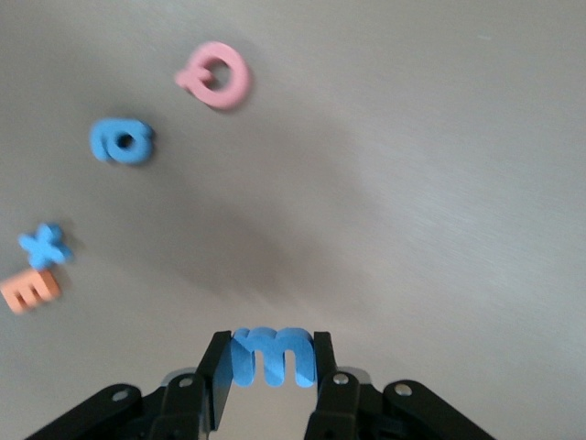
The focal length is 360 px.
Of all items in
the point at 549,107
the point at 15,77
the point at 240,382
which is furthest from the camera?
the point at 15,77

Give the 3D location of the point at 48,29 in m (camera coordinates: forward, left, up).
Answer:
(0.202, 0.142, 0.110)

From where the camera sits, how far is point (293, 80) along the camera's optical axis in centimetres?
19.4

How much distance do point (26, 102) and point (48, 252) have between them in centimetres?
9.1

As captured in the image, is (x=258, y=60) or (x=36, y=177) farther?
(x=36, y=177)

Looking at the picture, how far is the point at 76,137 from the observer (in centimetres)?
21.1

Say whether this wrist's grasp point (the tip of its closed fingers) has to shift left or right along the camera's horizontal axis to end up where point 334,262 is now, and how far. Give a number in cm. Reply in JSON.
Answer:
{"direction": "right", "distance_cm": 3.4}

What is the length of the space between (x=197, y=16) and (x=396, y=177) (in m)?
0.14

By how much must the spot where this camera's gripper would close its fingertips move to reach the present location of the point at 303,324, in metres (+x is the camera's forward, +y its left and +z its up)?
(0.054, -0.016, -0.003)

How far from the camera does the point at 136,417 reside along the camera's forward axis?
0.344ft

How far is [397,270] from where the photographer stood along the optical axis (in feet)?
0.68

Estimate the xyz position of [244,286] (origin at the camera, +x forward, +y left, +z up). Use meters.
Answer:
(0.217, 0.031, -0.040)

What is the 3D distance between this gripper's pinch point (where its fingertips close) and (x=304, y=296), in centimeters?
5.5

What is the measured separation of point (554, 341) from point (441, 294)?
0.234 feet

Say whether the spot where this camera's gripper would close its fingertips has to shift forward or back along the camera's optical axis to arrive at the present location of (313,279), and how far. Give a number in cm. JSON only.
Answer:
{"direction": "forward", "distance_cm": 4.8}

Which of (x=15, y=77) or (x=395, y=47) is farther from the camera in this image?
(x=15, y=77)

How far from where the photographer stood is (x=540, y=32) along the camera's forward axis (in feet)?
0.59

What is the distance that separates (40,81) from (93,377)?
0.19 m

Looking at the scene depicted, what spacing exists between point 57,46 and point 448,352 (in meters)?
0.29

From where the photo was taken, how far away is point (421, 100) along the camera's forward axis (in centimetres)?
19.0

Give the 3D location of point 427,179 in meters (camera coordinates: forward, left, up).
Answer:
(0.197, -0.073, 0.023)

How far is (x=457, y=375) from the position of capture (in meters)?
0.21

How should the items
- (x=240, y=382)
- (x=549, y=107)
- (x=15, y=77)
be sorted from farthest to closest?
1. (x=15, y=77)
2. (x=549, y=107)
3. (x=240, y=382)

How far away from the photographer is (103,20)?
0.20 m

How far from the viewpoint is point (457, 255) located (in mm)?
202

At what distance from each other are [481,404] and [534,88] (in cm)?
18.6

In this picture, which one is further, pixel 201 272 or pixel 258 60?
pixel 201 272
